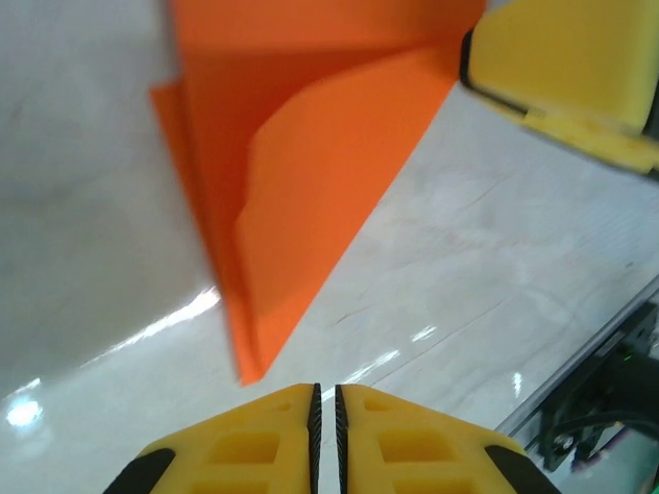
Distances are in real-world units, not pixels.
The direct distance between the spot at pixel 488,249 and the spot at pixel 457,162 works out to 5.5 cm.
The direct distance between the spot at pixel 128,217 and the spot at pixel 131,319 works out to 2.7 cm.
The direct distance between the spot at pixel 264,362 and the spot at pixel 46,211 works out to 7.7 cm.
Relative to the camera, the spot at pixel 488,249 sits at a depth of 20.4 cm.
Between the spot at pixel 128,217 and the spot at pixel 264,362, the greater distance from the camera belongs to the spot at pixel 264,362.
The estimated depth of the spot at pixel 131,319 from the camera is 10.6 cm.
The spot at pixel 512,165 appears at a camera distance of 19.9 cm.
